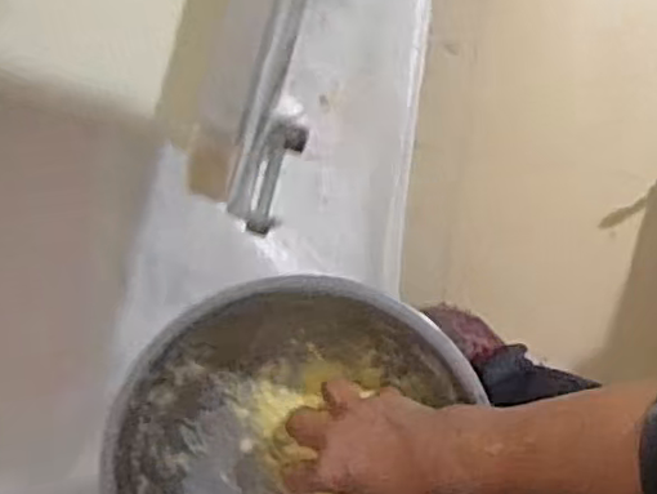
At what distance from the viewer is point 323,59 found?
0.792 metres

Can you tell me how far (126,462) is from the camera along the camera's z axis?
1.843 ft

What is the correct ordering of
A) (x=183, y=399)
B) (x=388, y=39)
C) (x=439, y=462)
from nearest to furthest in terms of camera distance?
(x=439, y=462) < (x=183, y=399) < (x=388, y=39)

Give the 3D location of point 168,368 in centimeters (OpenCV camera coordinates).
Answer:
(-11.2, 8.7, 58.2)

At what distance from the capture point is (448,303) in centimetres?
122.8

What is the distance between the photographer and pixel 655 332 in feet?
3.979

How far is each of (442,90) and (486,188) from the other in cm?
15.7

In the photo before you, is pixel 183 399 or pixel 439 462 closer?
pixel 439 462

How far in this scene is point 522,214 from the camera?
1.228 metres

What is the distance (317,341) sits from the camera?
0.618m

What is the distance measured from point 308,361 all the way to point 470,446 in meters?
0.203

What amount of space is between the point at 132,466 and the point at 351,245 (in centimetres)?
32.3

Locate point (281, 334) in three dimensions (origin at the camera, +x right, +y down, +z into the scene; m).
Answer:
(-0.034, 0.067, 0.612)

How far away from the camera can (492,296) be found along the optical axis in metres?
1.233

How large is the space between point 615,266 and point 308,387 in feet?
2.475

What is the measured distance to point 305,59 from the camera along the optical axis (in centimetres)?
79.3

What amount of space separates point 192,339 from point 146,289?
224 millimetres

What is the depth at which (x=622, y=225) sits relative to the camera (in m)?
1.216

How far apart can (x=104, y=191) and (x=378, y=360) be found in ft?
1.057

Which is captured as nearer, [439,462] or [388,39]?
[439,462]

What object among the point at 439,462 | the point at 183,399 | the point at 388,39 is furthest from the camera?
the point at 388,39

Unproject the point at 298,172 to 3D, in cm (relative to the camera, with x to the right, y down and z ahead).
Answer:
(-2.6, -6.8, 79.3)
